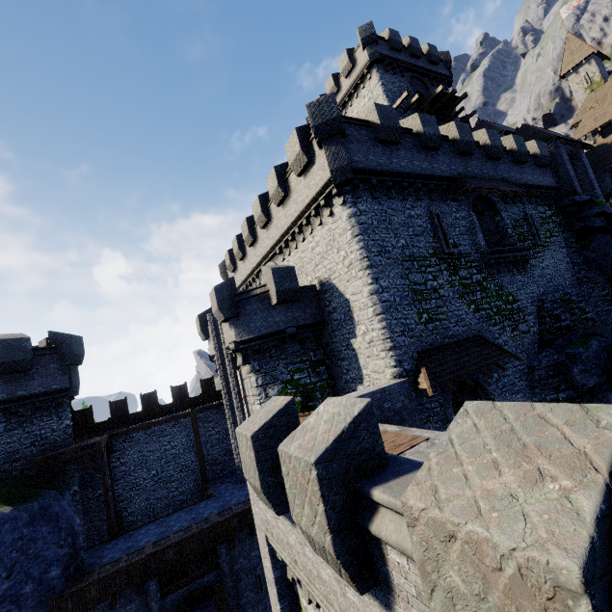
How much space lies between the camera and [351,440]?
449 cm

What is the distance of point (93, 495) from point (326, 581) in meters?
19.9

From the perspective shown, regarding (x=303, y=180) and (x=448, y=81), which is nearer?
(x=303, y=180)

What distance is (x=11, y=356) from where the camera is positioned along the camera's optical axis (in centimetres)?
1606

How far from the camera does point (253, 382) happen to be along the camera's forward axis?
1671 cm

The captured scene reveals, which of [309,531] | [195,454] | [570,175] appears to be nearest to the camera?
[309,531]

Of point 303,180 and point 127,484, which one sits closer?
point 303,180

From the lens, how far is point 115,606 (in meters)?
12.5

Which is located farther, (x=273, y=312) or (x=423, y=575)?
(x=273, y=312)

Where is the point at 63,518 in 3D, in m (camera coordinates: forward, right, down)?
(14.18, -11.16, 9.75)

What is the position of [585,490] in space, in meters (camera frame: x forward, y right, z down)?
(1.92, 1.73, 1.14)

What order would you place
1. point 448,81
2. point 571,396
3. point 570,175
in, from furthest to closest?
point 448,81, point 570,175, point 571,396

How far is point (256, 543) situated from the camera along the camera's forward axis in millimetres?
15818

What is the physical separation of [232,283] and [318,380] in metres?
6.97

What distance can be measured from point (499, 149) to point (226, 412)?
79.3 ft

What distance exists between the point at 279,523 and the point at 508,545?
697 cm

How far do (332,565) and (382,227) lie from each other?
494 inches

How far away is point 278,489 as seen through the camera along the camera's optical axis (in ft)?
22.1

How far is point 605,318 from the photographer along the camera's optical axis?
20.5 metres

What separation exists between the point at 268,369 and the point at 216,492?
927 cm

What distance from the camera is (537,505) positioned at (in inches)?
78.9

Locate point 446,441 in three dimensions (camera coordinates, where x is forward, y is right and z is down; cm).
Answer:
(300, 137, 132)

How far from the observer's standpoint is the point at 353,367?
1515cm
